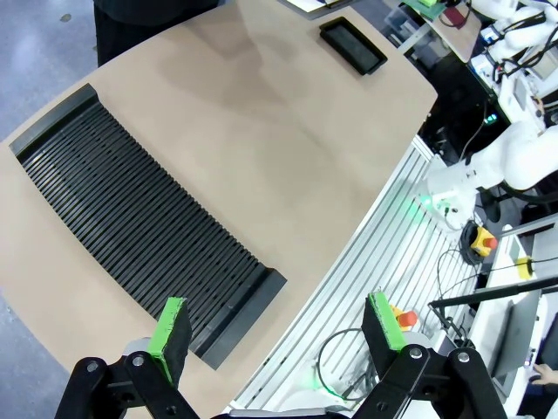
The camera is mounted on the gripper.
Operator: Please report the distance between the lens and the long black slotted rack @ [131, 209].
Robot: 45.1 cm
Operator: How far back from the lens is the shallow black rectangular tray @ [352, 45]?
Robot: 80.0 cm
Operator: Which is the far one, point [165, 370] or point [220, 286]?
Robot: point [220, 286]
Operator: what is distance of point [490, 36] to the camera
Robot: 185.1 cm
